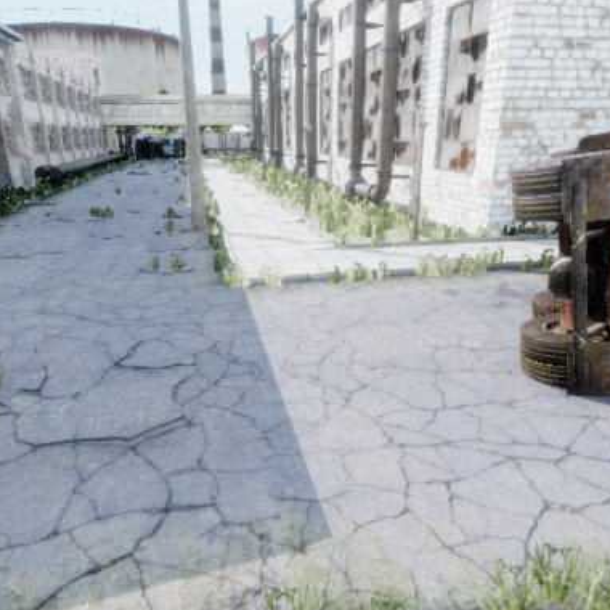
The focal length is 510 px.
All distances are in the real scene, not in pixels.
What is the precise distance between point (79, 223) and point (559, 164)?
17654 millimetres

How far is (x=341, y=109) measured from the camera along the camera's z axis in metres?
30.9

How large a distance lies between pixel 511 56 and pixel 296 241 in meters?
7.76

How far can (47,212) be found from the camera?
22077 mm

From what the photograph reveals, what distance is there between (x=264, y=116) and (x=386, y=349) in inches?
2284

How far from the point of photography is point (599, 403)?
20.1 ft

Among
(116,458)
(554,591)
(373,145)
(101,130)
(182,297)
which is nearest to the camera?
(554,591)

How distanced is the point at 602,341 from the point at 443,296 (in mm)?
4331

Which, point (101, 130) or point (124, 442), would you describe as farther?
point (101, 130)

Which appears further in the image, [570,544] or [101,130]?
[101,130]

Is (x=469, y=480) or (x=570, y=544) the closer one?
(x=570, y=544)

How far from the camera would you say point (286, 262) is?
43.1 ft

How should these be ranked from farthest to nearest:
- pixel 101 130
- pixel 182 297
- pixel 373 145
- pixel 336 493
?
pixel 101 130
pixel 373 145
pixel 182 297
pixel 336 493

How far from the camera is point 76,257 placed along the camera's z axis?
13807 mm

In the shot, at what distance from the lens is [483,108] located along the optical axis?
15.7 metres

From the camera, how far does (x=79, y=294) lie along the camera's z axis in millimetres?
10493

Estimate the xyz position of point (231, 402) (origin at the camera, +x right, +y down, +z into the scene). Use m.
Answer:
(-0.89, 1.19, 6.15)

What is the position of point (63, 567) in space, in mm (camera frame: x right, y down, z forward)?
(-1814, 1972, 3722)

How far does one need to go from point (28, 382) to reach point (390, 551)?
5095 millimetres

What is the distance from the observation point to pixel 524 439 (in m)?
5.40

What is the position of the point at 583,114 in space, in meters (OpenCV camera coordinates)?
(8.12, -5.52, 15.49)

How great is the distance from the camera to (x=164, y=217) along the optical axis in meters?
20.4

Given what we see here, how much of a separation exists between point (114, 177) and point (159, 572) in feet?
142
